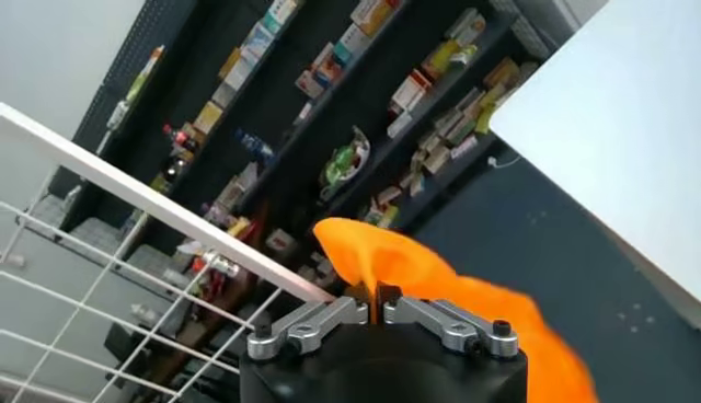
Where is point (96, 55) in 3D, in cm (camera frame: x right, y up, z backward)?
(-115.8, 67.3, -160.4)

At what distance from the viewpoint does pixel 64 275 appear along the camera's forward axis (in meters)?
2.087

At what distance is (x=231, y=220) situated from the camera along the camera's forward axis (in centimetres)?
166.7

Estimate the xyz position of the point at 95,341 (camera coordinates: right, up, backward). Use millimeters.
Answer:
(-1536, -811, -2118)

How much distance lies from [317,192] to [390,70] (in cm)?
73.2

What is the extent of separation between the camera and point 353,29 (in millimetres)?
1577

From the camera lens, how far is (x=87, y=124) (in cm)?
173.6

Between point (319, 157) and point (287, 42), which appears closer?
point (287, 42)

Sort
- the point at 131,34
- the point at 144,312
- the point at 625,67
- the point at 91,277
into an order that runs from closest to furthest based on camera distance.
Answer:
1. the point at 625,67
2. the point at 131,34
3. the point at 144,312
4. the point at 91,277

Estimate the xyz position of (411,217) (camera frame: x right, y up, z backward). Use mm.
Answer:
(308, -68, -1934)

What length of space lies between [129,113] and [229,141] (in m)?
0.473

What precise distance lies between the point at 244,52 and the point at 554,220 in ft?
4.764

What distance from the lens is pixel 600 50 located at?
481 mm

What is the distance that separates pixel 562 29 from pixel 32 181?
270.0 centimetres

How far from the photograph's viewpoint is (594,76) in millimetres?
466

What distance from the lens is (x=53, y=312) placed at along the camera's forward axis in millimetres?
2086

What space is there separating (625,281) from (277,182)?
1.604m

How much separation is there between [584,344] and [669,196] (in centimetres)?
106.0

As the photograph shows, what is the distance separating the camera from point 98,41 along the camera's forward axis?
157.7cm

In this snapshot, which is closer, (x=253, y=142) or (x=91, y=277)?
(x=253, y=142)

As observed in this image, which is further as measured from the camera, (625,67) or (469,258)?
(469,258)

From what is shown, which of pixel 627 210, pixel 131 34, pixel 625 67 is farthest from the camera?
pixel 131 34

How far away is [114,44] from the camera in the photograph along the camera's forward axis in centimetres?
158.6
